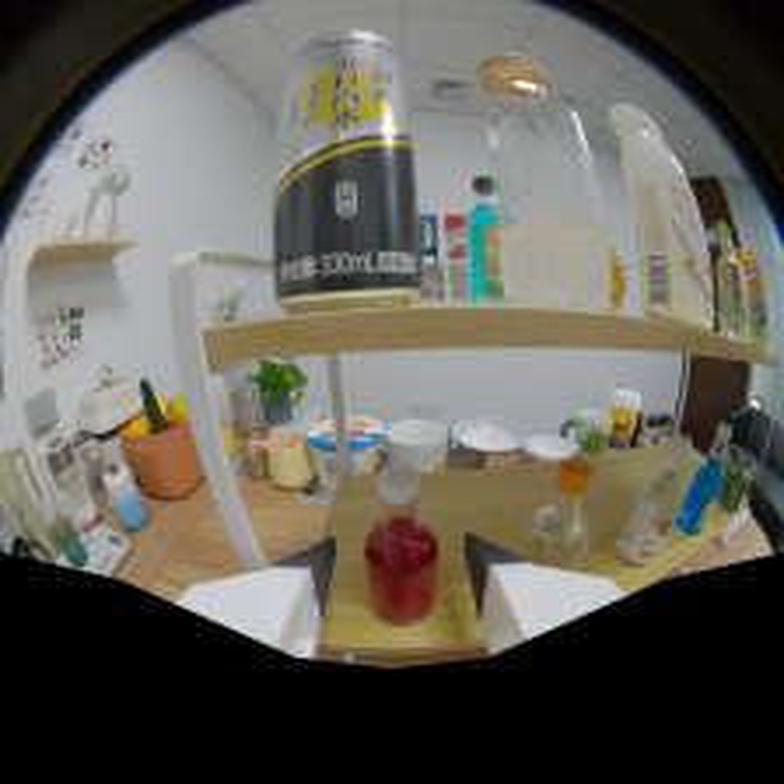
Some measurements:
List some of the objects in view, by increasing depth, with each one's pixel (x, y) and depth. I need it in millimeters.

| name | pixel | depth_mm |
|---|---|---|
| clear glass bottle | [558, 533] | 123 |
| red liquid bottle | [400, 554] | 123 |
| clear glass bottle | [481, 225] | 183 |
| orange basket | [169, 463] | 453 |
| yellow cup | [288, 463] | 528 |
| green white mug | [593, 428] | 552 |
| yellow cup | [621, 432] | 554 |
| white bowl | [544, 446] | 585 |
| green potted plant | [281, 386] | 1257 |

